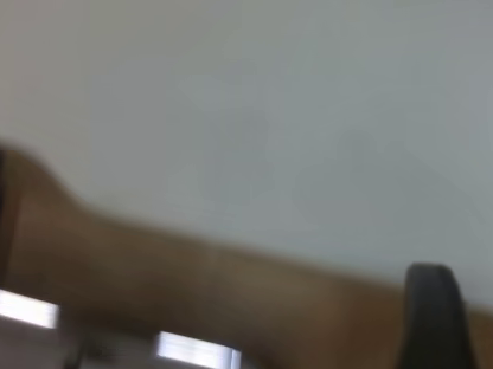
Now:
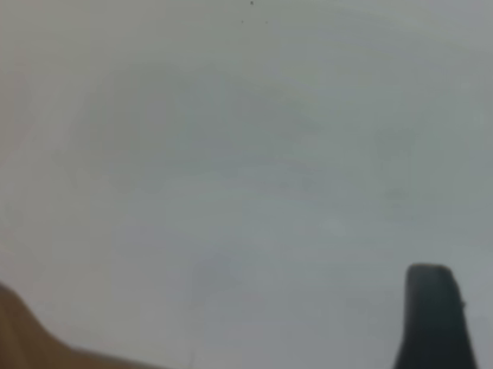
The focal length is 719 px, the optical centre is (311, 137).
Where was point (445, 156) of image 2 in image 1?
[473, 17]
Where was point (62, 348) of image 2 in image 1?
[92, 216]
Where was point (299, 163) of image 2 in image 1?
[318, 28]
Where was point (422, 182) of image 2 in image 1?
[448, 47]
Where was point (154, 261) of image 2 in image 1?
[175, 132]
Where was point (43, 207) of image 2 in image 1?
[59, 77]
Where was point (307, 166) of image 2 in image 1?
[327, 30]
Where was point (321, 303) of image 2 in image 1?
[341, 173]
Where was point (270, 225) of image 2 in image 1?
[289, 94]
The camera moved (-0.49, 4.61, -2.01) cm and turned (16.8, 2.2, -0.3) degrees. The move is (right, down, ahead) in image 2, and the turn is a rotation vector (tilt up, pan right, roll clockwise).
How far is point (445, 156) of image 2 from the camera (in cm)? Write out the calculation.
Same point in image 1: (473, 17)
Lens distortion: small
Without the rotation = (473, 17) rotated by (-16.8, -2.2, 0.3) degrees = (443, 230)
Shift in y = 230 - 156 = 74 px
Pixels from centre = 230 - 137 = 93 px
Depth = (focal length * move down - pixels from centre * move ahead) / shift = (719 * 4.61 - 93 * (-2.01)) / 74 = (3314.59 - (-186.93)) / 74 = 3501.52 / 74 = 47.3 cm
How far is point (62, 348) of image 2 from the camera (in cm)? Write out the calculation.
Same point in image 1: (92, 216)
Lens distortion: small
Without the rotation = (92, 216) rotated by (-16.8, -2.2, 0.3) degrees = (41, 445)
Shift in y = 445 - 348 = 97 px
Pixels from centre = 445 - 137 = 308 px
Depth = (focal length * move down - pixels from centre * move ahead) / shift = (719 * 4.61 - 308 * (-2.01)) / 97 = (3314.59 - (-619.08)) / 97 = 3933.67 / 97 = 40.6 cm
